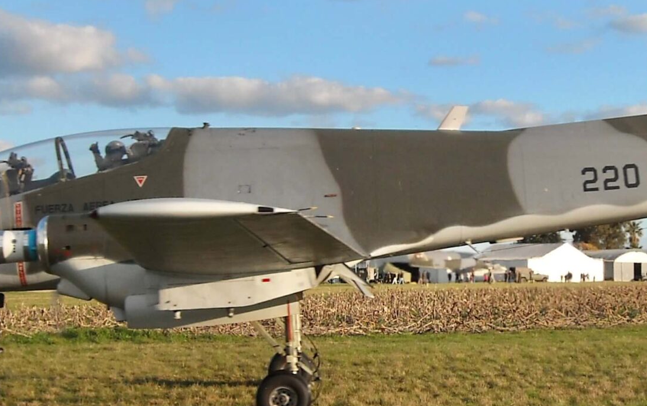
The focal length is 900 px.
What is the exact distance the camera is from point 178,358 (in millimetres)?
16567

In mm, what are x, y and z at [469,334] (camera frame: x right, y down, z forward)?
(3524, 3146, 21859)

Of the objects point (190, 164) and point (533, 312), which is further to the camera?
point (533, 312)

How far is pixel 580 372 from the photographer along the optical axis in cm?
1367

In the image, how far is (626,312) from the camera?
25769mm

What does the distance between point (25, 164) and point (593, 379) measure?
8397mm

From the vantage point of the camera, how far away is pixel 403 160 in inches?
457

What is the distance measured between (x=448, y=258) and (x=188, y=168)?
13.7 feet

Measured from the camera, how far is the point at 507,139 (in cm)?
1173

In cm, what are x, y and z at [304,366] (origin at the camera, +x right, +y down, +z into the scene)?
(-25, 217, 1221)

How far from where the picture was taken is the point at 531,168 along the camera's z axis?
37.8 ft

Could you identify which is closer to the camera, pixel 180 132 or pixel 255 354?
pixel 180 132

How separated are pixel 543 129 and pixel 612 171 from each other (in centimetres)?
103

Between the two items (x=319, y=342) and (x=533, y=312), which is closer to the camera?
(x=319, y=342)

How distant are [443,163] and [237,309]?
127 inches

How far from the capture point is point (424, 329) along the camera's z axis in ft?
75.6

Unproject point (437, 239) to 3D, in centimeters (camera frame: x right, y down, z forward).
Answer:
(147, 47, 1161)

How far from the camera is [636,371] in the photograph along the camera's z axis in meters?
13.7

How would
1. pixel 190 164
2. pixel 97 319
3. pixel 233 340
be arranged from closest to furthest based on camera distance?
pixel 190 164, pixel 233 340, pixel 97 319

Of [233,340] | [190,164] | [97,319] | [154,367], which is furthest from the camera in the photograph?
[97,319]

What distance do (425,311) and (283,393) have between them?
15.0m

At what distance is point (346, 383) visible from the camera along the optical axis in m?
13.2

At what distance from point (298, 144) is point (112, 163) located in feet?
7.94
